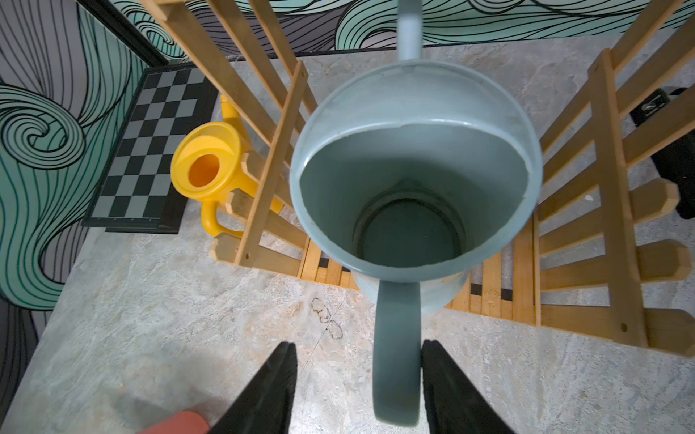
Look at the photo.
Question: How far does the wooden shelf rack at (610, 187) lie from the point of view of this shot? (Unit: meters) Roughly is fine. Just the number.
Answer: 0.18

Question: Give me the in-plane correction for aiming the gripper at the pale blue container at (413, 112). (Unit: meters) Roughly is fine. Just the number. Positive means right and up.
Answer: [+0.03, +0.08]

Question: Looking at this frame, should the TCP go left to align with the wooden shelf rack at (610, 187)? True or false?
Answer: False

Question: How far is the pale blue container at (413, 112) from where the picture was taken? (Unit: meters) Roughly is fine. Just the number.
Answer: 0.11

